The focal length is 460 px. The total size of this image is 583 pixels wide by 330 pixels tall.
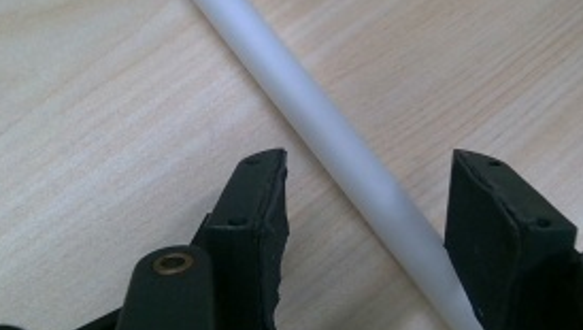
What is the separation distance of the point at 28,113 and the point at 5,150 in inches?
0.44

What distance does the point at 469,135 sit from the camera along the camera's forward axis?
0.417ft

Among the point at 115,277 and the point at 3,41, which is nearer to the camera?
the point at 115,277

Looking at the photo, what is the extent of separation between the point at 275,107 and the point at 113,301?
6.3 centimetres

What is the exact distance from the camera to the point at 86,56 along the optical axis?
0.135m

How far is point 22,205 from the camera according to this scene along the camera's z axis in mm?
119

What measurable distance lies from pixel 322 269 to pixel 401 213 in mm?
24

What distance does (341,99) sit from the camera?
0.130m

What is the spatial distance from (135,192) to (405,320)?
74mm

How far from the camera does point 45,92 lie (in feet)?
0.428

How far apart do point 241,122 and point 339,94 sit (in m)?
0.029

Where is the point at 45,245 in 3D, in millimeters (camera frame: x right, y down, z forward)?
(-59, 19, 116)

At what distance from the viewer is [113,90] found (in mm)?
131

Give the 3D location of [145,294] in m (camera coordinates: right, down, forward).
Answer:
(-0.020, 0.018, 0.065)

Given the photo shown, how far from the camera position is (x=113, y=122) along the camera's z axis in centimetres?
12.7

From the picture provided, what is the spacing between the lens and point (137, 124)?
0.417ft

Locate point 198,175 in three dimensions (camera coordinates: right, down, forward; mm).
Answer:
(-24, 3, 122)

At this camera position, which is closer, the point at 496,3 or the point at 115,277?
the point at 115,277

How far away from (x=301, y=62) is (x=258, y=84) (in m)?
0.014

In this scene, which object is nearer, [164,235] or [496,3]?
[164,235]

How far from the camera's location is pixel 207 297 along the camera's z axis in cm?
6.4
